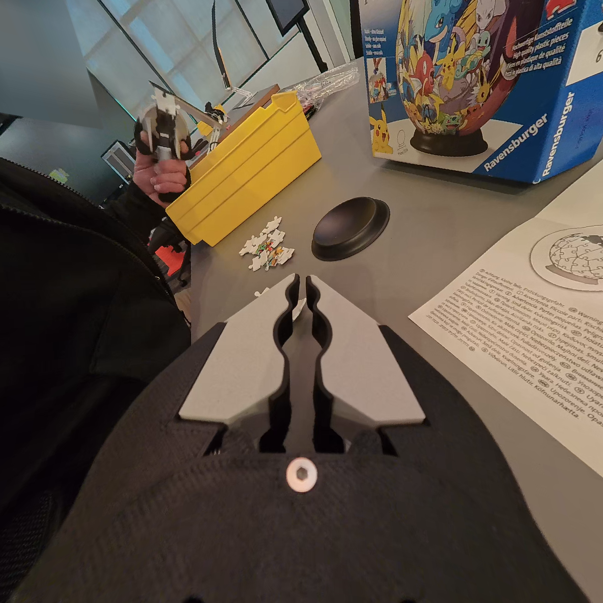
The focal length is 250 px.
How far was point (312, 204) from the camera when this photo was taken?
1.190 feet

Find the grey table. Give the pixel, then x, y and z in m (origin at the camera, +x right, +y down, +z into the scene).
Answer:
[408,270], at (0.084, -0.024, 0.199)

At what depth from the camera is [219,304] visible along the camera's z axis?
0.344 m

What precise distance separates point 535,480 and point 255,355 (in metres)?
0.124

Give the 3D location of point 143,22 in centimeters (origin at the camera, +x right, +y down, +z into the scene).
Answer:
(-216.1, -382.9, 347.1)

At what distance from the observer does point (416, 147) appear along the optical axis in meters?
0.243

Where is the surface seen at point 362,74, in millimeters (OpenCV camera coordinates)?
(157, -585, 653)

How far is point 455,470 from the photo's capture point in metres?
0.054

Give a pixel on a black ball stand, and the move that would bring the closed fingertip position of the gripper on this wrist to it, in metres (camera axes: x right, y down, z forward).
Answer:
(350, 228), offset (0.049, -0.058, 0.102)

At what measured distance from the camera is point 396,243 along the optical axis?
22.4 centimetres

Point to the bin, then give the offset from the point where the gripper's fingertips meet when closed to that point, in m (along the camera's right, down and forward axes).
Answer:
[247, 169], offset (-0.090, -0.206, 0.272)

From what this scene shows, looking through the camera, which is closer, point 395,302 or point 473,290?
point 473,290

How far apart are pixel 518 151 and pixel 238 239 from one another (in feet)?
1.239

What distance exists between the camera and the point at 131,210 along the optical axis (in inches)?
20.59

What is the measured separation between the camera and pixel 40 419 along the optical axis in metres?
0.188

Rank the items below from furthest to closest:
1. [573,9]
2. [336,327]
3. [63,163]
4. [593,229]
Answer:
[63,163], [593,229], [573,9], [336,327]

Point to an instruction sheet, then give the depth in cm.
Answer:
(522, 336), 13.2 cm

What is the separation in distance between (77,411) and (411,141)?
0.380 meters

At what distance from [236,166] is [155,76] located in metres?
5.038

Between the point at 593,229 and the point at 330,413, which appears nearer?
the point at 330,413

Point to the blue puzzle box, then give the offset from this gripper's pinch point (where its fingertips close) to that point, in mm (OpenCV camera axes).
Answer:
(483, 81), offset (119, -130, 14)

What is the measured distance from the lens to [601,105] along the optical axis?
0.145 metres
